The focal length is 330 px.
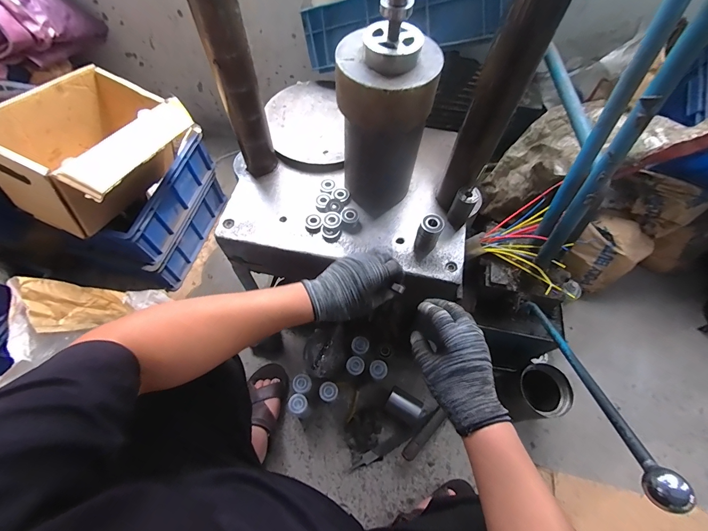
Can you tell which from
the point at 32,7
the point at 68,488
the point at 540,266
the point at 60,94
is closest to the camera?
the point at 68,488

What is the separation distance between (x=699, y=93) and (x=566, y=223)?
1.989ft

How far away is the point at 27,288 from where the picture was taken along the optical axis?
2.291 feet

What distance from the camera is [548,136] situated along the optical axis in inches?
28.51

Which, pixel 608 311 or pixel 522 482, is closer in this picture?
pixel 522 482

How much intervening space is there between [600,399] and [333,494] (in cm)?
67.9

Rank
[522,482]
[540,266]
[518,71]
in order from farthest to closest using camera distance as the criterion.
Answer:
[540,266]
[518,71]
[522,482]

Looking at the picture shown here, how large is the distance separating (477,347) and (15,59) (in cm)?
130.4

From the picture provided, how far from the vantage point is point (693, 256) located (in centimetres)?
100.9

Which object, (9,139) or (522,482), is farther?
(9,139)

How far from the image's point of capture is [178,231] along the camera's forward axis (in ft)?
3.165

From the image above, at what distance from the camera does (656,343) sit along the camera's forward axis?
0.981m

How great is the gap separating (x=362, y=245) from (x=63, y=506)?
482mm

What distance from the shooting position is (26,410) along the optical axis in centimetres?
25.7

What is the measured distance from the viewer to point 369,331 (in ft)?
3.058

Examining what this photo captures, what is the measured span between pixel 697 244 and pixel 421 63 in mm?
1113

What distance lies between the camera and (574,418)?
34.03 inches

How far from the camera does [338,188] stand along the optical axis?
25.87 inches

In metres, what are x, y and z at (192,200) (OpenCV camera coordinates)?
(-0.488, -0.198, 1.002)

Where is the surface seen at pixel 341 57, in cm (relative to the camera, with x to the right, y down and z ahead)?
(-1.7, -28.3, 45.1)

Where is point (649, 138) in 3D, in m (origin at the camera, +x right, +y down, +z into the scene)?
(0.530, -0.227, 0.595)

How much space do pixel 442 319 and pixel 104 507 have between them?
1.176ft
